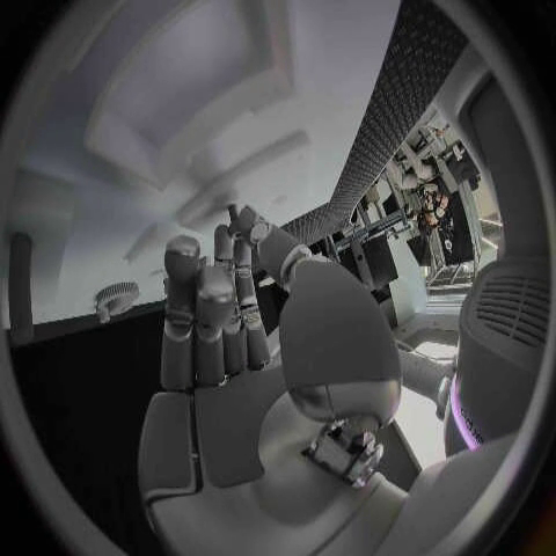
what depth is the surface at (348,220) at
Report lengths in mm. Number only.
468
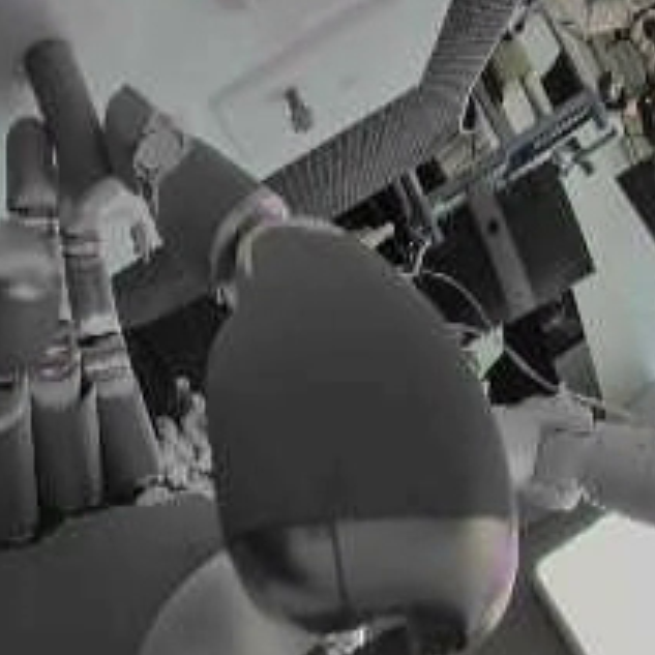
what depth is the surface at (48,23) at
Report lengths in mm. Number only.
91
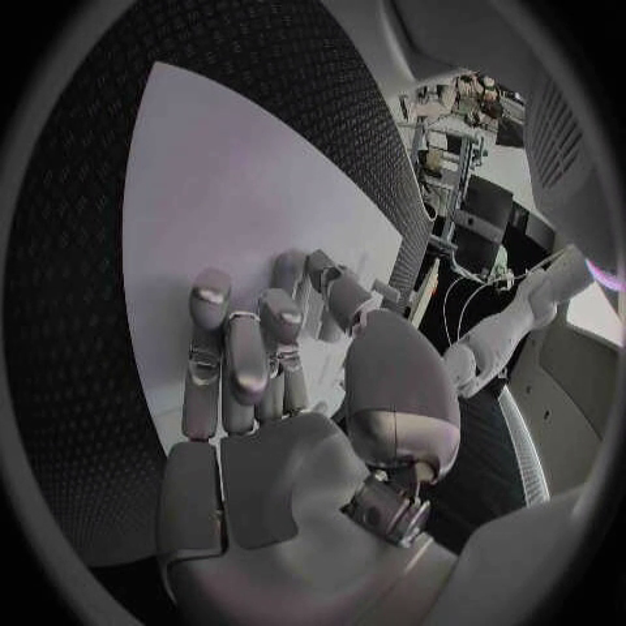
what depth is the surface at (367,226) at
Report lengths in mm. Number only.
198
